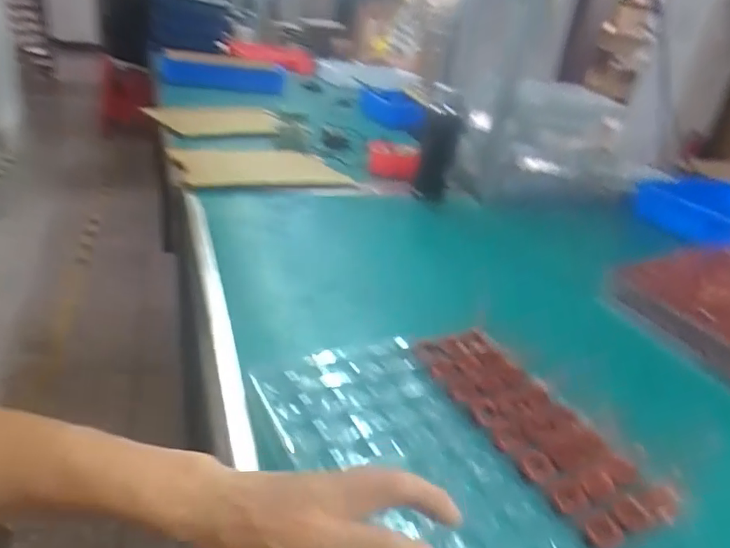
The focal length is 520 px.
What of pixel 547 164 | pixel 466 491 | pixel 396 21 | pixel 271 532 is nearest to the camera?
pixel 271 532

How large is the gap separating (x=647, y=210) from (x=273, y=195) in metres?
0.771

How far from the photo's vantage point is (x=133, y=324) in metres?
1.585

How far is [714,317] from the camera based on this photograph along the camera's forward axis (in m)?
0.676

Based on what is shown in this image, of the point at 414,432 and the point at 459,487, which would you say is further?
the point at 414,432

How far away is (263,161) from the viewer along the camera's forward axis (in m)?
1.143

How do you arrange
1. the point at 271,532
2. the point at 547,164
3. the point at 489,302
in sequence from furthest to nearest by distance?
the point at 547,164
the point at 489,302
the point at 271,532

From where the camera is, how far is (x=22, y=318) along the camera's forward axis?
1588 millimetres

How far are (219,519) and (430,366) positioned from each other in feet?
0.956

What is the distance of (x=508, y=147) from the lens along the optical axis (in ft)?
3.789

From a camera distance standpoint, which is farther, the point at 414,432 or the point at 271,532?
the point at 414,432

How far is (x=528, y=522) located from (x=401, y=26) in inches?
93.65

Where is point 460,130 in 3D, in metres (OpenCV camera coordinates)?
(0.219, -0.330, 1.205)

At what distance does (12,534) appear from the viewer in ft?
3.413

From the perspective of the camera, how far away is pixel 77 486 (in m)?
0.306

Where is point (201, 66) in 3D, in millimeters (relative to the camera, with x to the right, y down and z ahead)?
(-520, -657, 1662)

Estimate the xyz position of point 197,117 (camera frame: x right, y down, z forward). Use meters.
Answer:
(-0.437, -0.408, 1.367)

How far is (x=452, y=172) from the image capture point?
47.84 inches

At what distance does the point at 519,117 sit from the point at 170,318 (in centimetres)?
112.9

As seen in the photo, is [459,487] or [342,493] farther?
[459,487]

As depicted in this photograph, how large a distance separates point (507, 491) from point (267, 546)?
0.219 meters

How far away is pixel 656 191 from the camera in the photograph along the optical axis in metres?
1.153

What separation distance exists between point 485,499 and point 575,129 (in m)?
0.940
